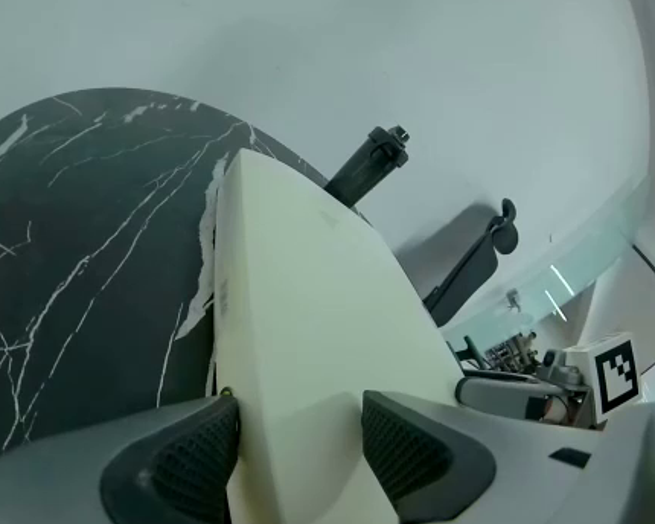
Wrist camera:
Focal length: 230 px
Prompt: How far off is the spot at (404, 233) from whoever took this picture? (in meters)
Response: 1.101 meters.

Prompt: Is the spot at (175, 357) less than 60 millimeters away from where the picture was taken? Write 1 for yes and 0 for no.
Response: 0

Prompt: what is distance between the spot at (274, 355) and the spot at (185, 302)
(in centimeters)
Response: 8.7 centimeters.

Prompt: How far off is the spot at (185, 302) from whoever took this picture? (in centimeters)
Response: 13.4 centimeters.

